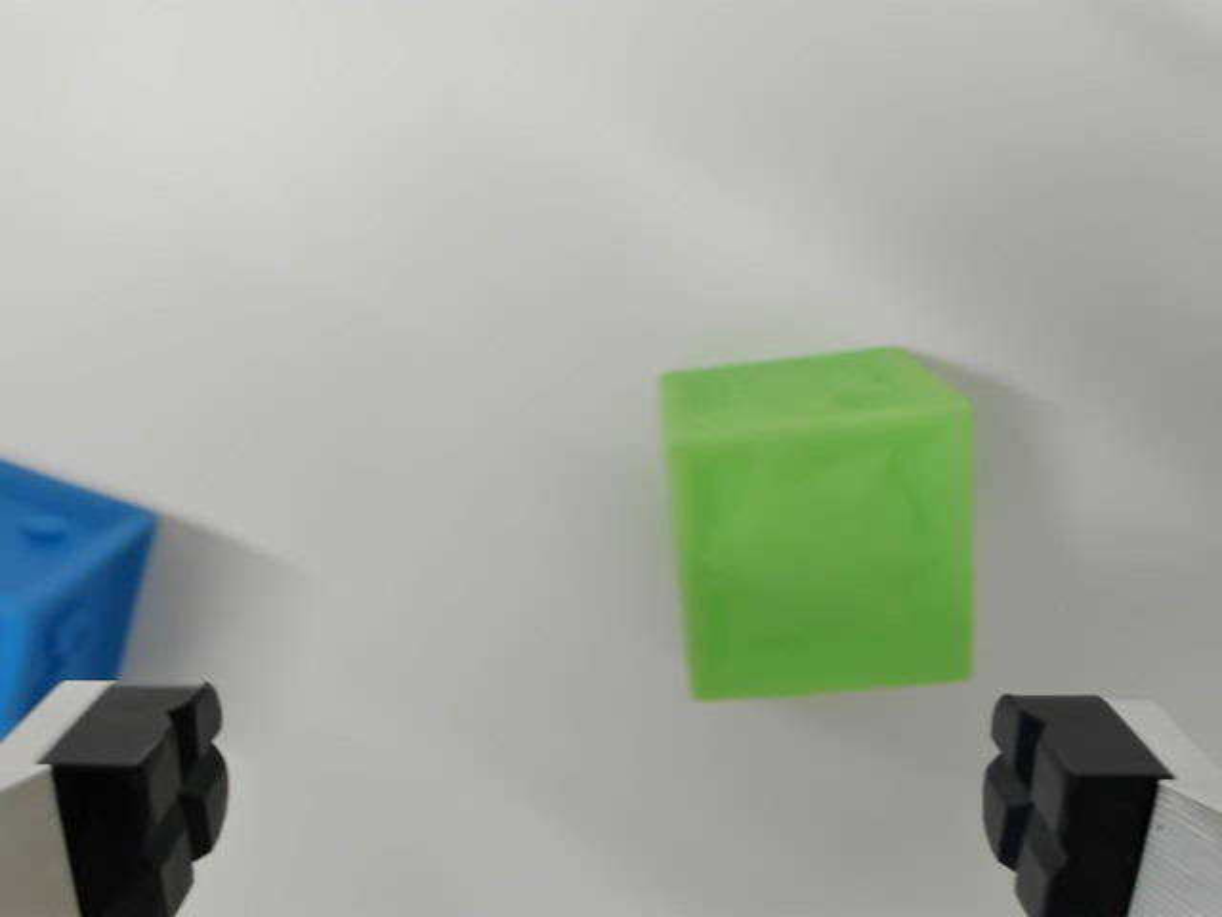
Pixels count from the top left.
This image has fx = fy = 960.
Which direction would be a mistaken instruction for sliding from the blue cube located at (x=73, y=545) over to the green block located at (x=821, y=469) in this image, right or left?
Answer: Left.
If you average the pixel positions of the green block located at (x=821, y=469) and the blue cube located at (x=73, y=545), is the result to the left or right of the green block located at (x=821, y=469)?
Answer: Left.
